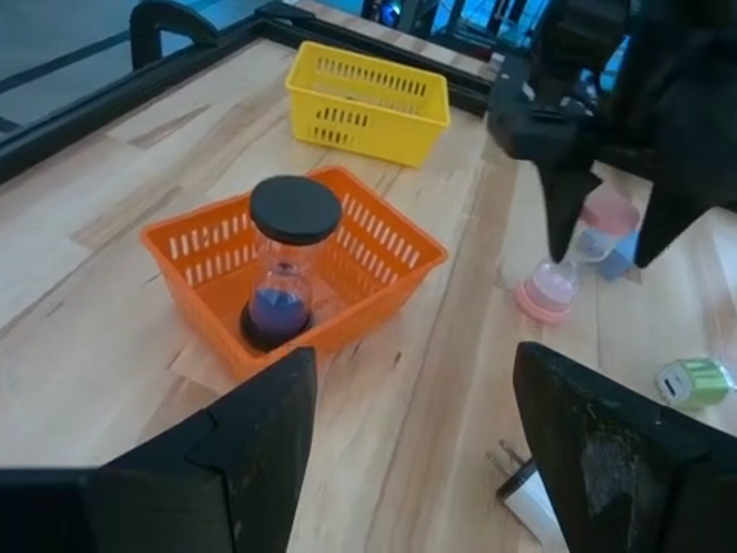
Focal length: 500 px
Question: does moving the white plug at (521, 493) to the blue block at (616, 263) mean bringing it closer to the camera or farther from the camera?
Answer: farther

Question: Does the white plug at (521, 493) need to move down or up in the image so that it reaches the orange basket at (381, 254)?
Answer: up

Question: The orange basket at (381, 254) is the destination. Which way should the white plug at (521, 493) be pushed: left or right?
Answer: left

Question: To get the white plug at (521, 493) to the blue block at (616, 263), which way does it have to go in the frame: down or up?
Answer: up

Question: Is advancing the gripper 0.15 m enough to take its fingertips past the orange basket at (381, 254)?
Answer: no

Question: is the blue block at (616, 263) right of the gripper?
Answer: yes

